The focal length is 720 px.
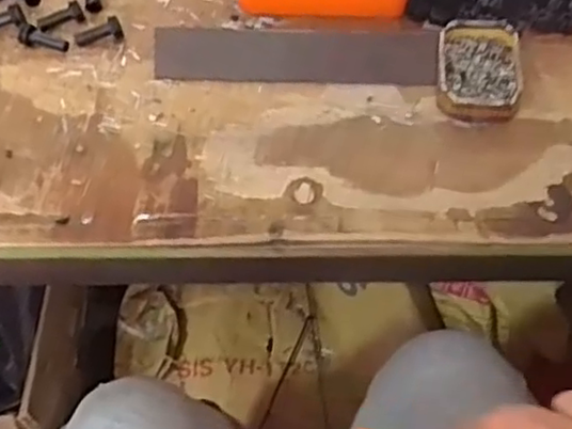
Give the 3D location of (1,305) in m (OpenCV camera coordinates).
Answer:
(-0.403, 0.130, 1.055)

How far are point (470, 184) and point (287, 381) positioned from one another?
2.447ft

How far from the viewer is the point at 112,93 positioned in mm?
561

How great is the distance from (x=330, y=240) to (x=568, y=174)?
17.0cm

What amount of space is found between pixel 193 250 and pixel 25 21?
25.9 centimetres

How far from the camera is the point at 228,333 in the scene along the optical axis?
1.221 m

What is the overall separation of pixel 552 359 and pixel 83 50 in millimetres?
721

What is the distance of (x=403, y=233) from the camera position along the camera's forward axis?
0.471 meters

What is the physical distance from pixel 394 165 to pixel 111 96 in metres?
0.223

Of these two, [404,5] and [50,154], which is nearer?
[50,154]

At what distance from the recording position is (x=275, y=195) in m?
0.494

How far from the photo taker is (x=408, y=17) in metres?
0.586

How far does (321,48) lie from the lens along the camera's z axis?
55.0 centimetres

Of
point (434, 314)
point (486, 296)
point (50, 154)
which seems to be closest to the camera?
point (50, 154)

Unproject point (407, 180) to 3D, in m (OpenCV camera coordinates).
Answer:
(0.083, -0.023, 0.492)

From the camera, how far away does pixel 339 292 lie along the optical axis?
1138 mm

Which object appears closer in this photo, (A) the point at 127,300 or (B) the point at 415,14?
(B) the point at 415,14

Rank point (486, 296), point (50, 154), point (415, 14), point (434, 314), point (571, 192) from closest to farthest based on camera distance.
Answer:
1. point (571, 192)
2. point (50, 154)
3. point (415, 14)
4. point (486, 296)
5. point (434, 314)

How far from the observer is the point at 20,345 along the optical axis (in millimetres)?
1028

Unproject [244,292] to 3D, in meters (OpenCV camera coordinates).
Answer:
(-0.070, 0.135, 1.242)

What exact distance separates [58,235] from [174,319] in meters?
0.735

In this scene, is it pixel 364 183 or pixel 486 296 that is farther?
pixel 486 296

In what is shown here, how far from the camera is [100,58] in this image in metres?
0.583
